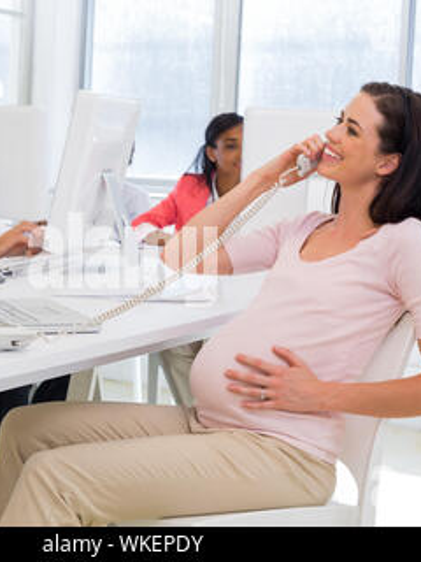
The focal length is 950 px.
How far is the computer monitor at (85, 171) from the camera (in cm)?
217.8
